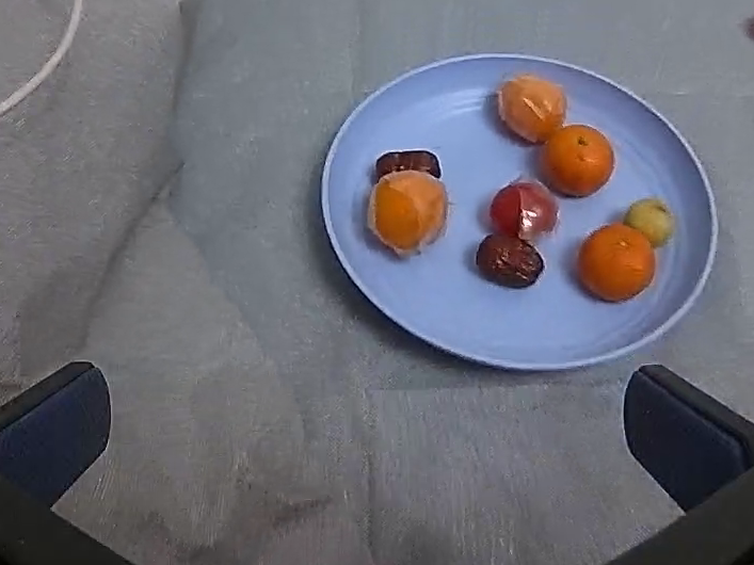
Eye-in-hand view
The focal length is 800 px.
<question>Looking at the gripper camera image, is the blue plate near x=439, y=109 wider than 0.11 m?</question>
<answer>Yes.</answer>
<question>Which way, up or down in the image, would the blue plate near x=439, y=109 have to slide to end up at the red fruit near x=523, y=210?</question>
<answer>Down.</answer>
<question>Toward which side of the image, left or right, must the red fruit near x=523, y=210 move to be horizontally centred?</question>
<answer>Left.</answer>
